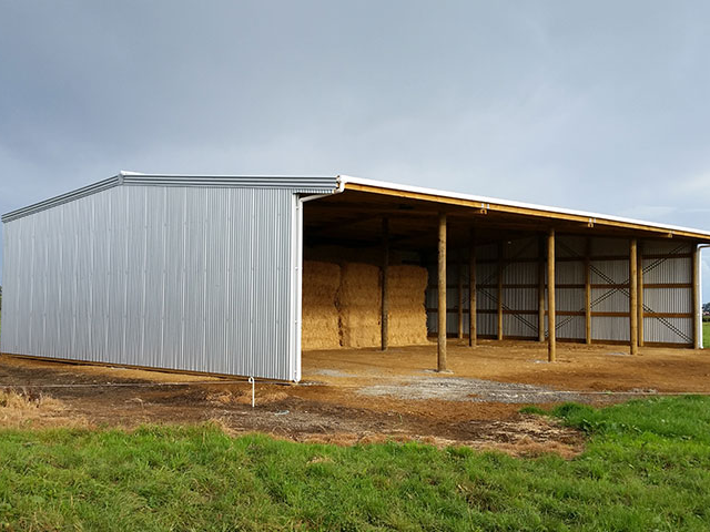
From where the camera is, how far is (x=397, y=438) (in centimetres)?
733

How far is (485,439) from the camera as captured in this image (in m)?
7.56

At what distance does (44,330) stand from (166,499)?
1606 cm

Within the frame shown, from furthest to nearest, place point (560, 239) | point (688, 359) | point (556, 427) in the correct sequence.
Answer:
point (560, 239), point (688, 359), point (556, 427)

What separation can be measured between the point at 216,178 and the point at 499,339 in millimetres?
19875

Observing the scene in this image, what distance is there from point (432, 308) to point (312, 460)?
91.0 feet

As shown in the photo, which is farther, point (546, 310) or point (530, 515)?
point (546, 310)

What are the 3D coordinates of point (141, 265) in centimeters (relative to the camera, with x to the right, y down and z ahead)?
(-566, -1, 1548)

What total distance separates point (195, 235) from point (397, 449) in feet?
30.8

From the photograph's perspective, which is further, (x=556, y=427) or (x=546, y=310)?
(x=546, y=310)

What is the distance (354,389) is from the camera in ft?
39.6

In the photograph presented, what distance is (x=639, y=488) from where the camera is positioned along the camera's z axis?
5.36m

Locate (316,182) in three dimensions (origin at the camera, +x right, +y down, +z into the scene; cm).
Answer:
(-82, -178, 1253)

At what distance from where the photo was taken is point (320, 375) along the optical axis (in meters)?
14.4

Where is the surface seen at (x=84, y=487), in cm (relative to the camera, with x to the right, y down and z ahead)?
(-232, 190, 499)

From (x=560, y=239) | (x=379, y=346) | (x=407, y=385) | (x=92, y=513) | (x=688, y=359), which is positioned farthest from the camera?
(x=560, y=239)

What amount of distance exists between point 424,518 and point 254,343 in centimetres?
892

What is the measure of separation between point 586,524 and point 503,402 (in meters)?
6.18

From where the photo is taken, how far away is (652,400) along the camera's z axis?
10423 millimetres

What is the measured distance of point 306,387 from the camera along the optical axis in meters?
12.2

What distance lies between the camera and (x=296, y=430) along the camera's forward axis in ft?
25.6

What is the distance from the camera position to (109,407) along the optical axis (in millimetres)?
9522

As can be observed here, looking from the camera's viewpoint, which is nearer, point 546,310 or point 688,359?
point 688,359
